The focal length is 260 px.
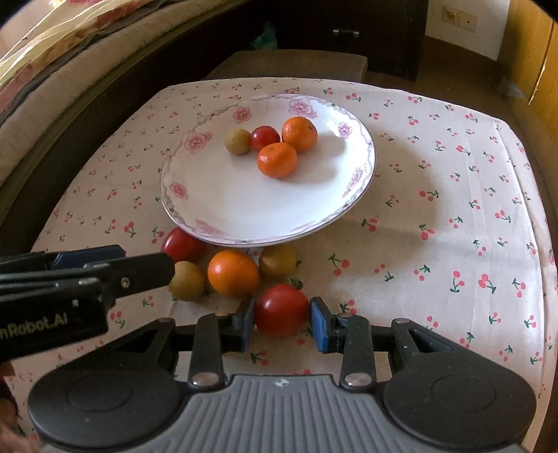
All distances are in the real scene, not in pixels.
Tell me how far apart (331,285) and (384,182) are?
0.108 m

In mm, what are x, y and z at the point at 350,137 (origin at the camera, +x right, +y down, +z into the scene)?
(62, -95, 217)

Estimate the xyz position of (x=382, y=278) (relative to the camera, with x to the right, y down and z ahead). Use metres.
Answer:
(0.072, 0.026, 0.175)

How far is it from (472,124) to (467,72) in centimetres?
108.7

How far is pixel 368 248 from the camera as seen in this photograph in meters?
0.187

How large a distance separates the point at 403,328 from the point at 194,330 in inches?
3.00

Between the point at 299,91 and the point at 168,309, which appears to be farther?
the point at 299,91

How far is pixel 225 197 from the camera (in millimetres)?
222

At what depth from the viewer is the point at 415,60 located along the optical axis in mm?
669

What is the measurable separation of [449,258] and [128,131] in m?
0.431

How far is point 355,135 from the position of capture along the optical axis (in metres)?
0.212

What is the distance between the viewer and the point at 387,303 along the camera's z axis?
0.546 feet

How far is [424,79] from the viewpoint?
0.763m

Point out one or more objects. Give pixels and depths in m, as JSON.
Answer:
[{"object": "brown stool", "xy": [289, 62], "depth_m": 0.379}, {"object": "loose orange", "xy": [232, 272], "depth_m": 0.162}]

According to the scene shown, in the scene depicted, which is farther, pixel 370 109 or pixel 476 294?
pixel 370 109

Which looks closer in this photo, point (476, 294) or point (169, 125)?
point (476, 294)

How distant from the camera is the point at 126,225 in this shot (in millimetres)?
229

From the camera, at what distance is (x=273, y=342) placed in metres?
0.165
